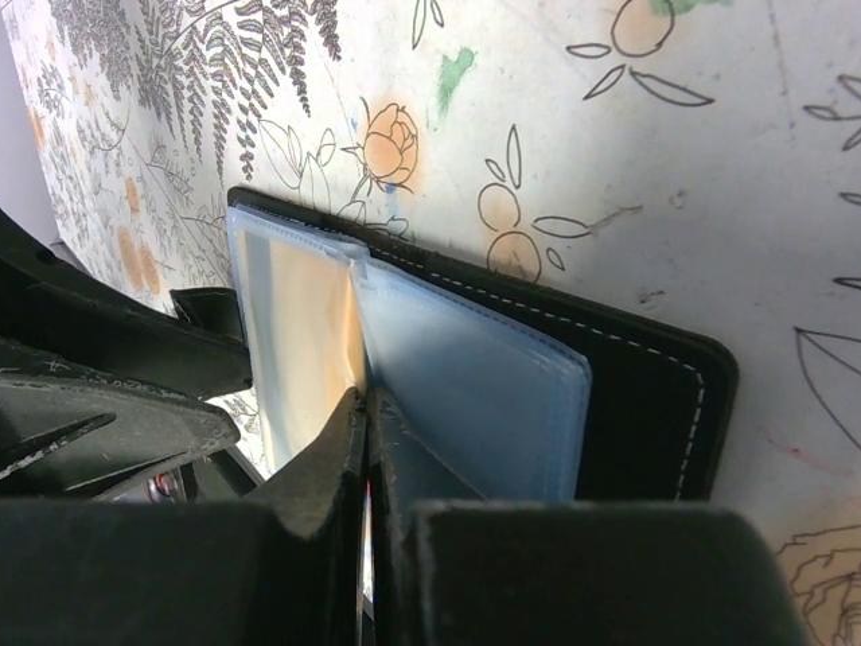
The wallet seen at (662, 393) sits 7.7 centimetres from the gripper's fingertips.
